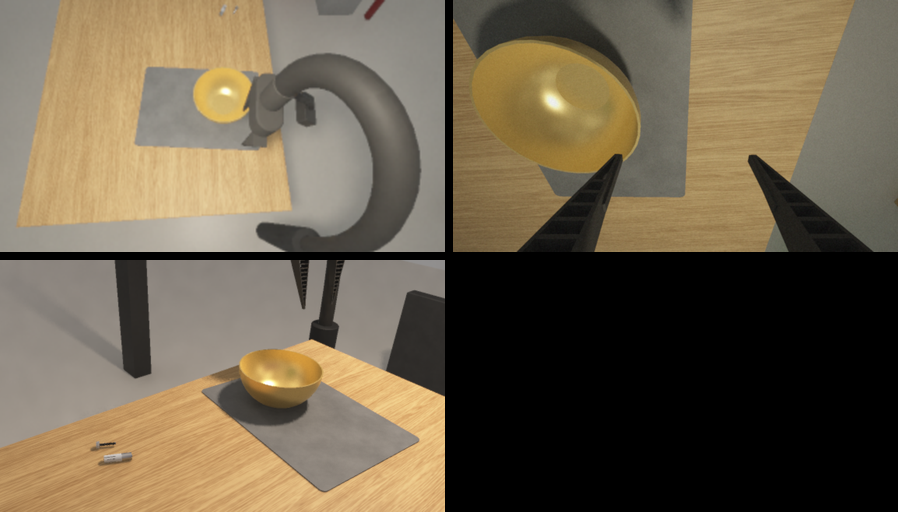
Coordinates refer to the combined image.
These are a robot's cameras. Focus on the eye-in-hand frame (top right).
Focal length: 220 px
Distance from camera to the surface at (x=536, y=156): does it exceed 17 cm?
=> yes
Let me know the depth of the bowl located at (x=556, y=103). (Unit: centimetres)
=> 34.0
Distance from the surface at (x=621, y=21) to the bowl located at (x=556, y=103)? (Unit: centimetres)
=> 16.3
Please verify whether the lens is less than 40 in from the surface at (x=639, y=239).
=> yes
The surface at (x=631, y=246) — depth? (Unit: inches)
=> 26.5
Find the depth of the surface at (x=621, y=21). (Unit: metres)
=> 0.274
